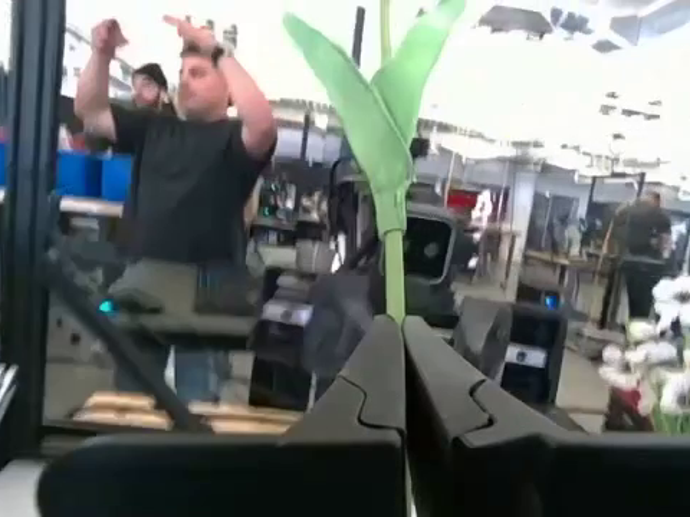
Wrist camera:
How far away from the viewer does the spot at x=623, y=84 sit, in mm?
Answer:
Approximately 3467 mm
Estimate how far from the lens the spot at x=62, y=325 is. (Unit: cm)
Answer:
Approximately 48.8 cm
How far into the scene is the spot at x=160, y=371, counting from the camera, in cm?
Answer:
Approximately 50.8 cm
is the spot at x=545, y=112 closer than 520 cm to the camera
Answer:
Yes
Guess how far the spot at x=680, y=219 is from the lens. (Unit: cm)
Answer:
Approximately 341.7 cm
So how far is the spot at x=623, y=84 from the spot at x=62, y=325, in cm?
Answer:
Approximately 409.4 cm
